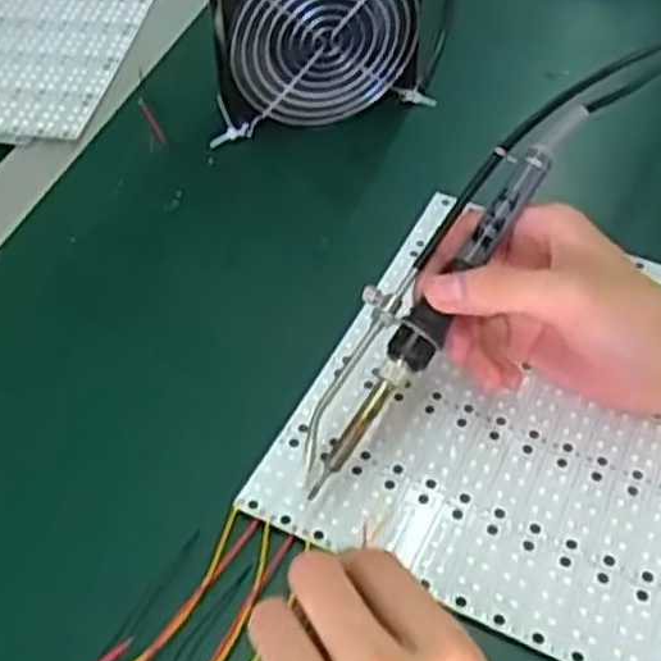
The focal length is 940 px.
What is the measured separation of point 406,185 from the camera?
0.566 m

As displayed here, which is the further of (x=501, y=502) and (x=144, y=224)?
(x=144, y=224)

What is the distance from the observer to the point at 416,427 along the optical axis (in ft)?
1.433

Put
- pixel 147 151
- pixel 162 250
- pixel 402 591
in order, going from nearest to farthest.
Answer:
1. pixel 402 591
2. pixel 162 250
3. pixel 147 151

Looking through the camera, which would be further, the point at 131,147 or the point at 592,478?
the point at 131,147

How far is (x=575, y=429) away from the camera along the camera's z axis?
0.436 m

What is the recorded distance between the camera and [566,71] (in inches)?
24.33

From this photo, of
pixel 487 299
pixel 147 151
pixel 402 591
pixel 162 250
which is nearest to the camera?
pixel 402 591

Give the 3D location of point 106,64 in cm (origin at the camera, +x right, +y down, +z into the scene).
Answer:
(-15.3, -18.3, 63.4)

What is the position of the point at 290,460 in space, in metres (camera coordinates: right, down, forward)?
(-0.018, 0.058, 0.421)

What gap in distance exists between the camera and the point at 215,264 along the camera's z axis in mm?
514

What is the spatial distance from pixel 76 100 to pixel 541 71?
308mm

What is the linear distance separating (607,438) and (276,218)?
0.712 ft

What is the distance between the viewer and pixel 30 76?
0.622 metres

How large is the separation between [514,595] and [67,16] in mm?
522

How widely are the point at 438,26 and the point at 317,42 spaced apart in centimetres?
12.0

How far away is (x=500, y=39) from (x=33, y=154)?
327 millimetres

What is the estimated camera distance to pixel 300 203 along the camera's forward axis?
0.540 metres

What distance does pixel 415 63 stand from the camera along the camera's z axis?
58.2 cm

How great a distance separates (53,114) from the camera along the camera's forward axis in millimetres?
585

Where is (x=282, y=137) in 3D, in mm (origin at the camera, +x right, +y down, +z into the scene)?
(-29, -118, 569)

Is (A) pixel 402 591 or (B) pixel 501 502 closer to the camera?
(A) pixel 402 591

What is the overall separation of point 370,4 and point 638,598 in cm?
34.5
